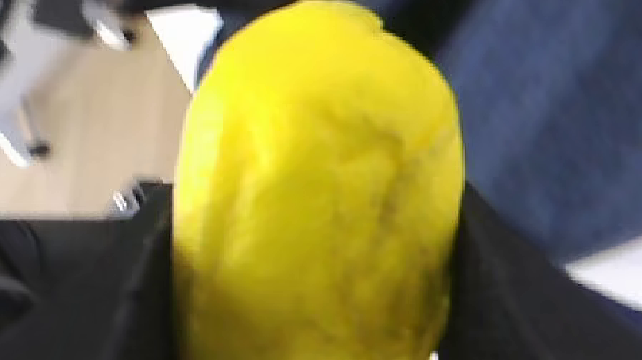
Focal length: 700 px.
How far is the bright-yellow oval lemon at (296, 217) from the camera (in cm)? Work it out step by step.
True size ≈ 4.1 cm
Edge pixels: (173, 206), (456, 232)
Size in pixels = √((456 - 173)² + (232 - 206)²) = 284 px
Depth = focal length · true size / size in pixels = 700 · 4.1 / 284 = 10.1 cm
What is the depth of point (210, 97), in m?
0.102
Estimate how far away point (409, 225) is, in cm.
10.3
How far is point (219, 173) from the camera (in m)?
0.098
